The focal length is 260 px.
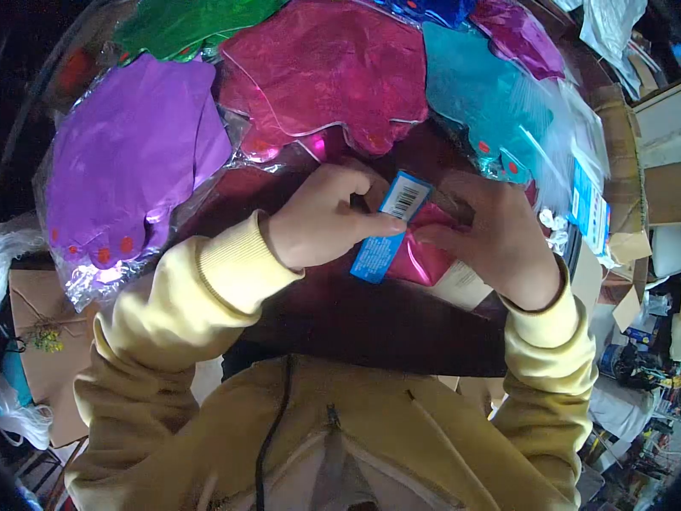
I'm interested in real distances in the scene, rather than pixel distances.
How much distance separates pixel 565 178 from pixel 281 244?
16.67 inches

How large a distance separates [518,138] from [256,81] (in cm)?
32.2

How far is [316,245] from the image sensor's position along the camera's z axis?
0.162 metres

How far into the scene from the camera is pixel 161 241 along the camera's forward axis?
0.212 m

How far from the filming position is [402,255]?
0.227 m

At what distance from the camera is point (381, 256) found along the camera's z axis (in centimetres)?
22.9

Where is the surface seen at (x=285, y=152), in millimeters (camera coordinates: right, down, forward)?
(-55, -102, 242)

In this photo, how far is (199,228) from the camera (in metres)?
0.228

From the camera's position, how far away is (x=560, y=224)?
30.0cm

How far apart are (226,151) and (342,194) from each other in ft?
0.419

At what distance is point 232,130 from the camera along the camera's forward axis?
0.215 meters

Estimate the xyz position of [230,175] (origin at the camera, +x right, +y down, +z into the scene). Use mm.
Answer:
(-107, -77, 227)

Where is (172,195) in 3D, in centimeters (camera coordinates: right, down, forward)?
(-15.9, -5.6, 20.5)

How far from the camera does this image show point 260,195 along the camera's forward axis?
0.241m

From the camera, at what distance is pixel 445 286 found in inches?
9.64
